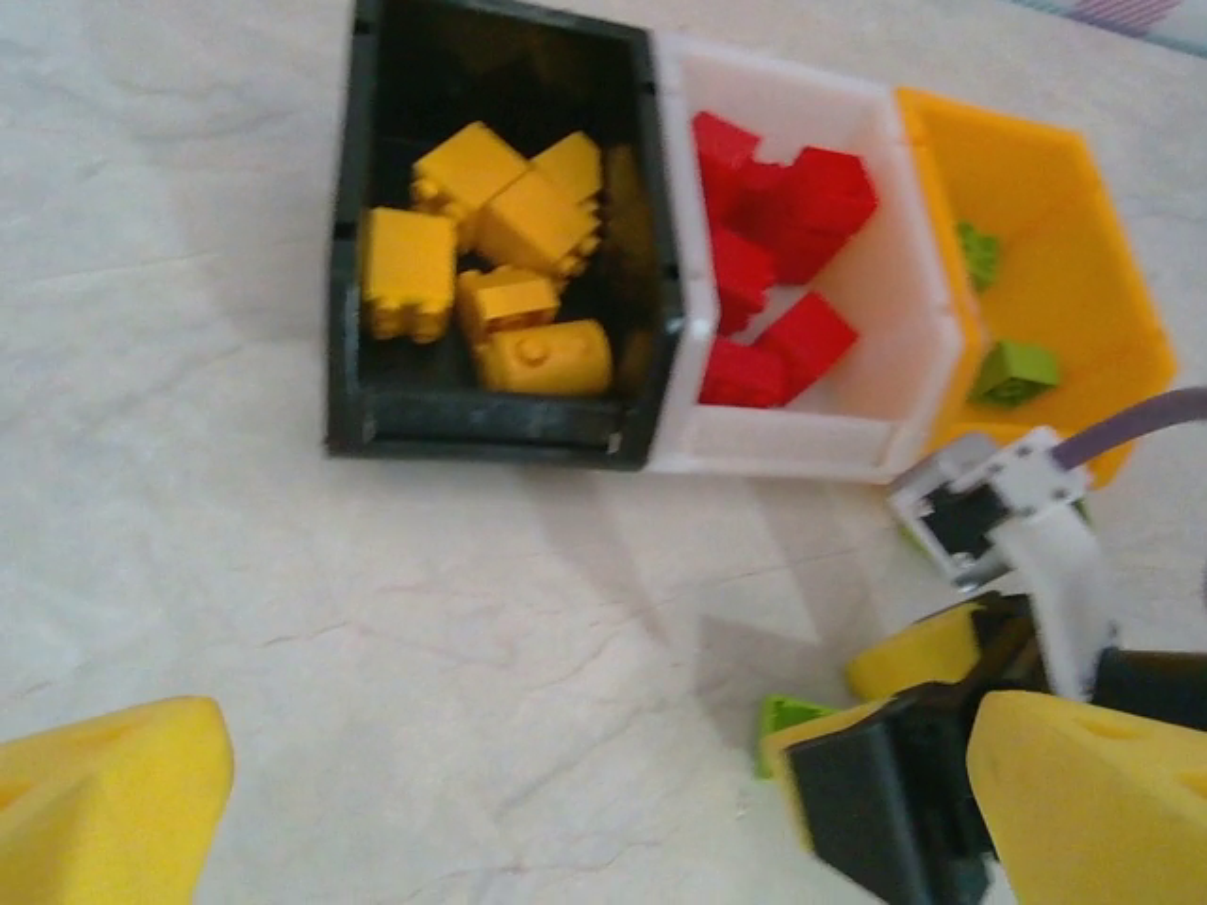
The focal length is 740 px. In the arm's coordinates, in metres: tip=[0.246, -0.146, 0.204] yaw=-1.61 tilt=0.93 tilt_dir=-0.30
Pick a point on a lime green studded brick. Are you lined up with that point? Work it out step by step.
Lime green studded brick: pixel (1021, 372)
Going straight down, the gripper lands at: (421, 772)
Offset right in the image ≈ 0.269 m
Offset up in the image ≈ 0.182 m
Image right, in the arm's axes = (cos(yaw), sin(yaw)) = (cos(-1.61), sin(-1.61)) = (-0.039, -0.999)
Image up, in the arm's axes = (-sin(yaw), cos(yaw)) = (0.999, -0.039)
Move = offset right · image right + offset up · image up = 0.269 · (-0.039, -0.999) + 0.182 · (0.999, -0.039) = (0.171, -0.276) m
New position = tip + move = (0.246, -0.146) + (0.171, -0.276) = (0.417, -0.422) m
Length of the move = √(0.171² + (-0.276)²) = 0.325 m
Lined up (within 0.02 m)? 0.325 ≥ 0.02, so no
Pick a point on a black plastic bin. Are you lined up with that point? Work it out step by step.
Black plastic bin: pixel (538, 74)
Going straight down, the gripper lands at: (421, 772)
Offset right in the image ≈ 0.016 m
Offset up in the image ≈ 0.274 m
Image right, in the arm's axes = (cos(yaw), sin(yaw)) = (cos(-1.61), sin(-1.61)) = (-0.039, -0.999)
Image up, in the arm's axes = (-sin(yaw), cos(yaw)) = (0.999, -0.039)
Move = offset right · image right + offset up · image up = 0.016 · (-0.039, -0.999) + 0.274 · (0.999, -0.039) = (0.273, -0.027) m
New position = tip + move = (0.246, -0.146) + (0.273, -0.027) = (0.519, -0.173) m
Length of the move = √(0.273² + (-0.027)²) = 0.274 m
Lined up (within 0.02 m)? 0.274 ≥ 0.02, so no
